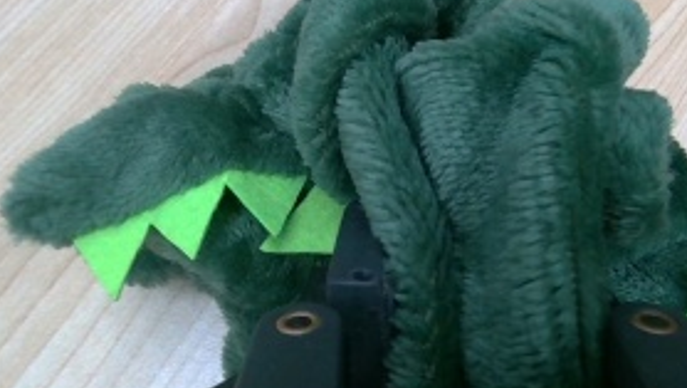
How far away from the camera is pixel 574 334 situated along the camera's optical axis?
0.07 metres

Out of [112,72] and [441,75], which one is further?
[112,72]

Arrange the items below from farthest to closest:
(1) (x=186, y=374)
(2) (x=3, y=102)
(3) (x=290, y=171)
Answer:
(2) (x=3, y=102) > (1) (x=186, y=374) > (3) (x=290, y=171)

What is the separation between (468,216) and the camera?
7.8 centimetres

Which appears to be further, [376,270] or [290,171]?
[290,171]

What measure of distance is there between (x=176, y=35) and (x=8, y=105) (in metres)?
0.06

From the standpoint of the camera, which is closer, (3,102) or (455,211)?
(455,211)

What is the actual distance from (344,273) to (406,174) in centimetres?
1.7

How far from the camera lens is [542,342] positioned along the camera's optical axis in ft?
0.22

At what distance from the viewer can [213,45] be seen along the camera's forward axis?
0.20m

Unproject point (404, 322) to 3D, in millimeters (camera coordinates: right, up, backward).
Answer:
(9, -18, -76)

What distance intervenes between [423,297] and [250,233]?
40mm

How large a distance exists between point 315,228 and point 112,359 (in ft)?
0.36

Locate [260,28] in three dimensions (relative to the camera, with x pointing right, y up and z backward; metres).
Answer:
(-0.030, 0.060, -0.201)

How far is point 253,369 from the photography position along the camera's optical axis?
6.4 centimetres

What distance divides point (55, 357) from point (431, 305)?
0.474ft

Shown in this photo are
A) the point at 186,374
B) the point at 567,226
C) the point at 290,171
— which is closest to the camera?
the point at 567,226

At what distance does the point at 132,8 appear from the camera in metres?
0.20

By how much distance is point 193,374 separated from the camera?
0.17 m

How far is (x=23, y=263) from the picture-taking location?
0.18 m

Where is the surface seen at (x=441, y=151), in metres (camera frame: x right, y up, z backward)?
(0.015, 0.006, -0.080)

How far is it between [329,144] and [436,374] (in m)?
0.04

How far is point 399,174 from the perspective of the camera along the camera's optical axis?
0.261ft
